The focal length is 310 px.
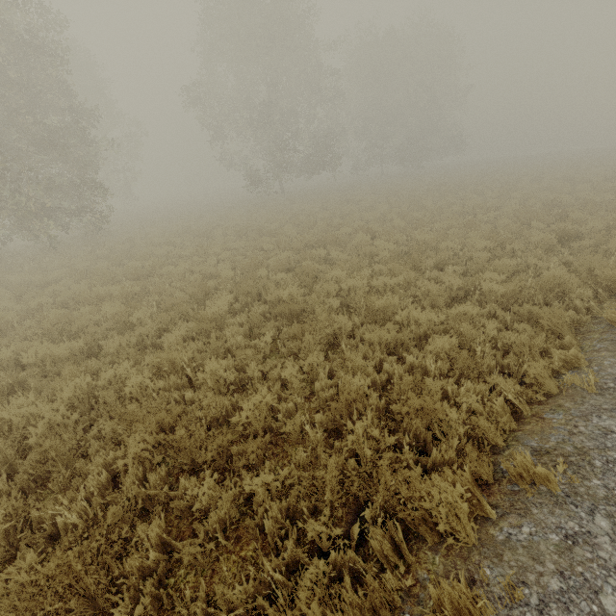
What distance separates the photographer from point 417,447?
3.89m

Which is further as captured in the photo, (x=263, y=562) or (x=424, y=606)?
(x=263, y=562)

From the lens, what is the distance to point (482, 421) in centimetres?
355

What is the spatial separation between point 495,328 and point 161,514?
5555 mm

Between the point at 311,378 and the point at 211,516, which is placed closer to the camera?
the point at 211,516

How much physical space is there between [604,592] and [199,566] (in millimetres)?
3179

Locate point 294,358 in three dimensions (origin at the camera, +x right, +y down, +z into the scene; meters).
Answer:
(-0.27, 0.98, 5.98)

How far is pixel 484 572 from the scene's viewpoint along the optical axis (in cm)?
231

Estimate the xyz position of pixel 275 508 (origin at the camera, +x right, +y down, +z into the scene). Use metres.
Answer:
(-0.32, 1.98, 3.04)

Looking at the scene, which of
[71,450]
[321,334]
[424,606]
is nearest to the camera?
[424,606]

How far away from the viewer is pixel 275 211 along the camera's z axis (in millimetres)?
22203

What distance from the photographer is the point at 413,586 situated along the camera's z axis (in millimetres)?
2479

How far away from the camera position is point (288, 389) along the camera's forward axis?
17.0 ft

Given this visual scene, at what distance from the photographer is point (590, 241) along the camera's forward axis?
850 centimetres

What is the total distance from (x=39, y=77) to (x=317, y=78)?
2292 cm

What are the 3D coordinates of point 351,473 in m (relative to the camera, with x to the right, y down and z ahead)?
(0.49, 1.85, 3.46)

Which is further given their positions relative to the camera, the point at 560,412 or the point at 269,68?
the point at 269,68

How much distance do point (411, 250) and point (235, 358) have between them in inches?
262

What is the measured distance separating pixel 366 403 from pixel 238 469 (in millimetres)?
1861

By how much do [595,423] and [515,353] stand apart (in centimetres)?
195

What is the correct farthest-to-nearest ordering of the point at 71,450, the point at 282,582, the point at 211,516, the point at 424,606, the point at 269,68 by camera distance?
the point at 269,68 → the point at 71,450 → the point at 211,516 → the point at 282,582 → the point at 424,606
